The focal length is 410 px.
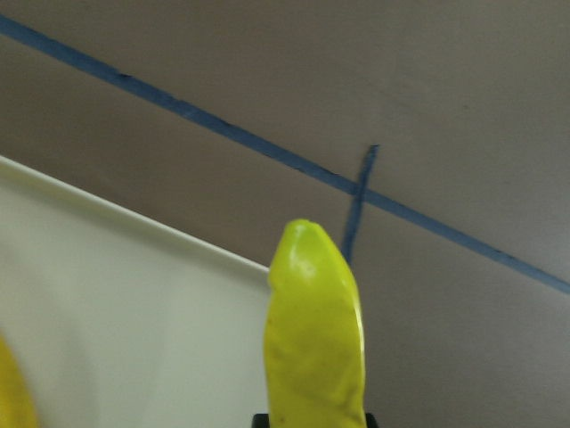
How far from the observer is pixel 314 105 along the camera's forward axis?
0.285 metres

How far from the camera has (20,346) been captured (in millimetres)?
200

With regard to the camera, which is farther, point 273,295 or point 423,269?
point 423,269

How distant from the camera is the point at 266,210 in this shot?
26.2 centimetres

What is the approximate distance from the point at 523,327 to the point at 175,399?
28.0 centimetres

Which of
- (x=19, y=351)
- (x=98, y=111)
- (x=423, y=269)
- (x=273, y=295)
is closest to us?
(x=273, y=295)

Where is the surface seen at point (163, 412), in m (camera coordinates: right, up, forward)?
(-0.065, -0.105, 0.221)

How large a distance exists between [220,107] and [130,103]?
0.053 meters

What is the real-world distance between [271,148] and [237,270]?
0.082 m

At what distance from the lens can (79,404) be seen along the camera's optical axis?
0.206 m

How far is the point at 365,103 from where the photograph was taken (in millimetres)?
303

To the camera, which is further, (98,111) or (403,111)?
(403,111)

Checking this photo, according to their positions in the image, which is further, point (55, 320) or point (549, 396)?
point (549, 396)

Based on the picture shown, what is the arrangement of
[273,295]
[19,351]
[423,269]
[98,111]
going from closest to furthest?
[273,295] → [19,351] → [98,111] → [423,269]

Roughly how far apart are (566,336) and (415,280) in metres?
0.171

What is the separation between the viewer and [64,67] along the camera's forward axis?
0.225m

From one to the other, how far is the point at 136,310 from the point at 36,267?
5.4 centimetres

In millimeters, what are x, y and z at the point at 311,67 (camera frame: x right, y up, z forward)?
(18, 103, 288)

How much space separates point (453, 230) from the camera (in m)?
0.322

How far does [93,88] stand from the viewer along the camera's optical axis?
230mm

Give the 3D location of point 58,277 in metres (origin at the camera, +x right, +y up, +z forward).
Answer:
(-0.115, -0.031, 0.210)

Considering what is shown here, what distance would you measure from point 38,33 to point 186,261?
147 mm

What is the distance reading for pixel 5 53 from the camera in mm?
214
